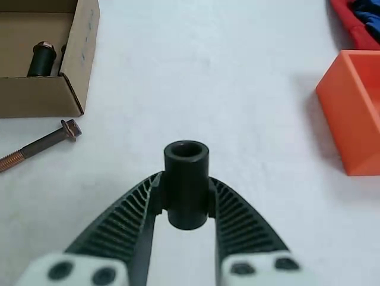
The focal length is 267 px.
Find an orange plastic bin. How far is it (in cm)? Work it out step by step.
Location: (349, 113)
Edges: (347, 50), (347, 175)
Span in pixels = 175 - 50 = 125 px
Real span ≈ 11.3 cm
Distance from the camera = focal length · real span / span in pixels = 267 · 11.3 / 125 = 24.1 cm
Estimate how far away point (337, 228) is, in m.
0.211
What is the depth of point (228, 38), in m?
0.317
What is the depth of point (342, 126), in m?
0.244
